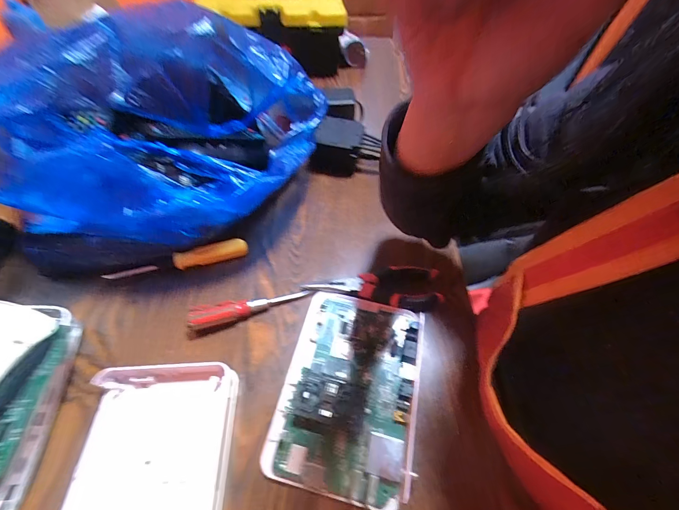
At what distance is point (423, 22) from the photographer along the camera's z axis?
0.106m

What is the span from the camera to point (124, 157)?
0.963ft

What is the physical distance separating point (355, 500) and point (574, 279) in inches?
8.95

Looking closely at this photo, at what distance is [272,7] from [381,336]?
0.590 meters

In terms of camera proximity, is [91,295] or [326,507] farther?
[91,295]

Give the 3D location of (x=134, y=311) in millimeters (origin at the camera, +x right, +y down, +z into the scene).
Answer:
(-229, 63, 331)

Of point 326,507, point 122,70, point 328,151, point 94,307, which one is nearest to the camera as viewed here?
point 326,507

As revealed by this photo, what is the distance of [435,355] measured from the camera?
312mm

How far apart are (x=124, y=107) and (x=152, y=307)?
21.2 centimetres

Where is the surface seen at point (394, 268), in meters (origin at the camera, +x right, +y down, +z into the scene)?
(0.065, 0.016, 0.353)

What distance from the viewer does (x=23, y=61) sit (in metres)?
0.259

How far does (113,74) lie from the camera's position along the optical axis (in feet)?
0.965

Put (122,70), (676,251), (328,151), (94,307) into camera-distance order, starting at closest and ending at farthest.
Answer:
(676,251)
(122,70)
(94,307)
(328,151)

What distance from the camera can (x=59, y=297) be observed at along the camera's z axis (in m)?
0.343

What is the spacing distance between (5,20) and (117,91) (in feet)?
1.317

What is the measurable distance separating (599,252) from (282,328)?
0.903 ft

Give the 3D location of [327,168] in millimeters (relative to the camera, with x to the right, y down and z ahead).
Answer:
(-18, -136, 467)

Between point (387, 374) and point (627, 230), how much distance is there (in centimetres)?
21.5

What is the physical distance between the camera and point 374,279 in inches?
13.58

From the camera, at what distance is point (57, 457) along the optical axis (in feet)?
0.828

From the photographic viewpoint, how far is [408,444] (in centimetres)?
25.2

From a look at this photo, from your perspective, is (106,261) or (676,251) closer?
(676,251)

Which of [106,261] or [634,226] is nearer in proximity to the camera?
[634,226]
